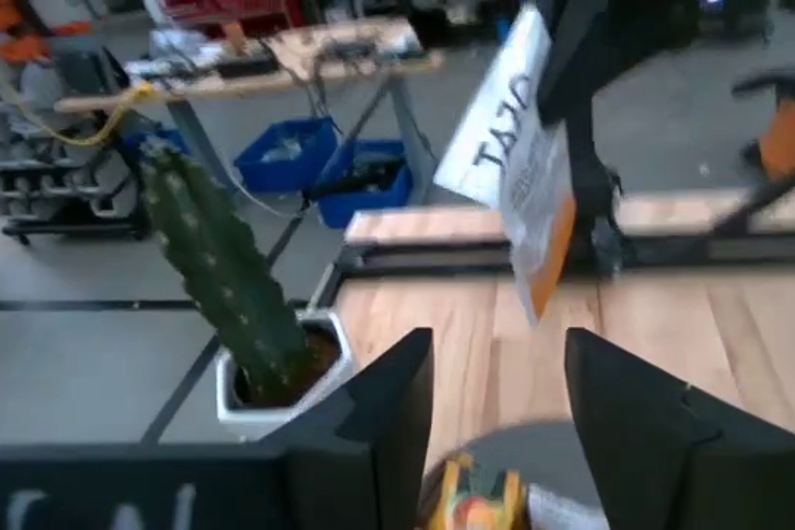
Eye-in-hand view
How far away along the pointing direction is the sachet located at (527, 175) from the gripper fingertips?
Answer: 0.051 m
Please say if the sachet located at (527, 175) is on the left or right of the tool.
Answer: right
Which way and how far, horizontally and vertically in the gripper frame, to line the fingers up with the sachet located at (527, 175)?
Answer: 0.011 m to the right and 0.032 m up
